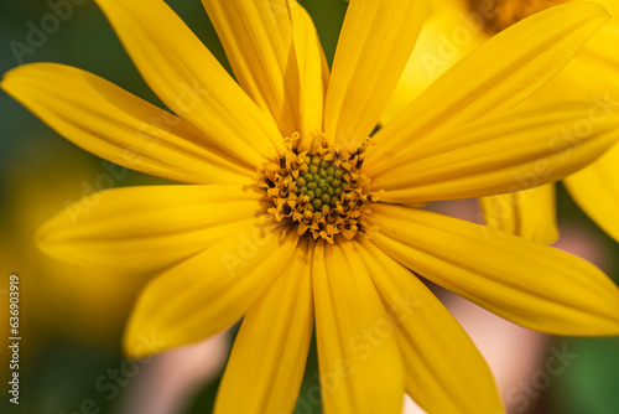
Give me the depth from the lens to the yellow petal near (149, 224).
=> 11.0 cm.
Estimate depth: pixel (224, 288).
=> 11.2 cm.
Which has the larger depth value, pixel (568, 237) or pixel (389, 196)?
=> Pixel (568, 237).
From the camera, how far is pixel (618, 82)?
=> 13.7 cm.
